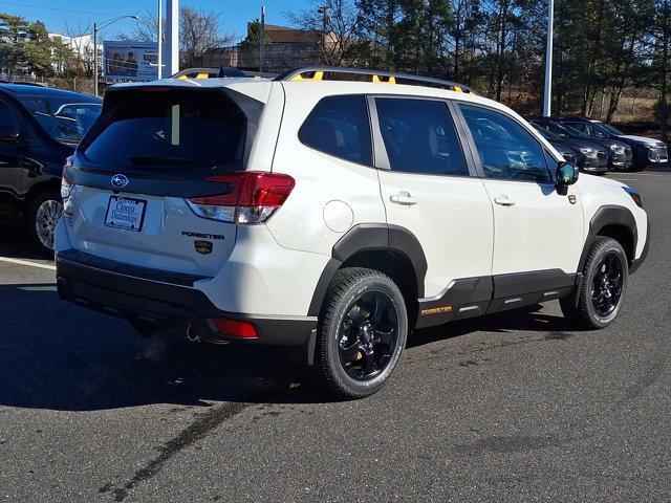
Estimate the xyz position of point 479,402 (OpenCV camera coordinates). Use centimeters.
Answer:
(84, 89, 457)

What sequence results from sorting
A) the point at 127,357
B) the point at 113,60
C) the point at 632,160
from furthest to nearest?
the point at 113,60 > the point at 632,160 > the point at 127,357

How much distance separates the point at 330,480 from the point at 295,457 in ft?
0.97

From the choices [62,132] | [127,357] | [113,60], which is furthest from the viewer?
[113,60]

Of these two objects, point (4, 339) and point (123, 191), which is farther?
point (4, 339)

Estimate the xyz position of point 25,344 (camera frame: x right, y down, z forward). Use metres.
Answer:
(-2.13, 0.64, 5.38)

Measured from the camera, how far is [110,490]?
3385mm

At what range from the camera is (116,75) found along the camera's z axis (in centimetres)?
5197

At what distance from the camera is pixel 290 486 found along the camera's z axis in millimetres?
3473

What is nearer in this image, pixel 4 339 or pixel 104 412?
pixel 104 412

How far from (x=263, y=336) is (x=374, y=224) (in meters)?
0.89

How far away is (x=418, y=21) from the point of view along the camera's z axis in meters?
44.0

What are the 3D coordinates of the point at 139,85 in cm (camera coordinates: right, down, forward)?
(-114, -97, 457)

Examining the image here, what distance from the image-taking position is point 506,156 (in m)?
5.45

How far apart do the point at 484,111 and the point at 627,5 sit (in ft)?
126

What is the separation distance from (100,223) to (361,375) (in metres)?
1.74

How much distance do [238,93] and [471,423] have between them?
216 cm

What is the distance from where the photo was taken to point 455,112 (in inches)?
202

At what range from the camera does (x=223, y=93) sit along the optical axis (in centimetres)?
414

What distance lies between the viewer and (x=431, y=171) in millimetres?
4824

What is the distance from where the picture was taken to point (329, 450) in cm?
386

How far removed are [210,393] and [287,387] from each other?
47 centimetres

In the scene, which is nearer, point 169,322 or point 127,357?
point 169,322
